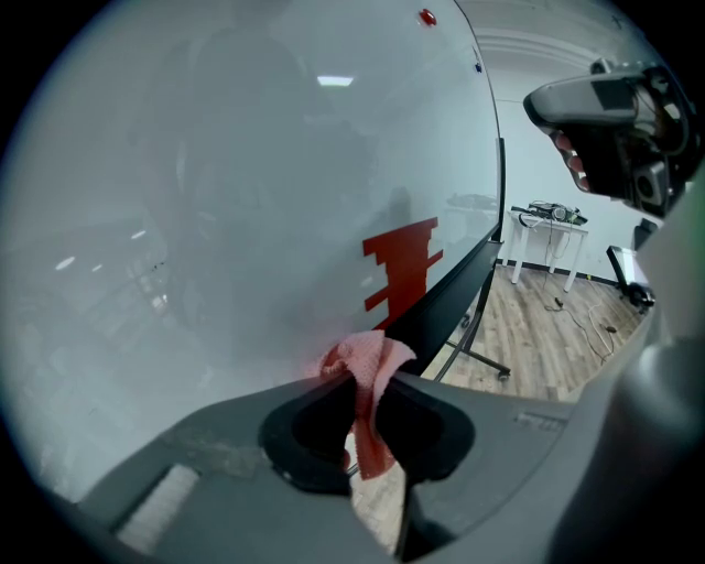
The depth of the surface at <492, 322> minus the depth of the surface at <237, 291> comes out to 1052 mm.
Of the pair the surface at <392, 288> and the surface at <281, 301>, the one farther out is the surface at <392, 288>.
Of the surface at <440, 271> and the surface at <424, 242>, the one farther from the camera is the surface at <440, 271>.
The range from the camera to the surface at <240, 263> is 61 mm.
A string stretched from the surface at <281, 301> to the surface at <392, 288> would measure 90 mm.
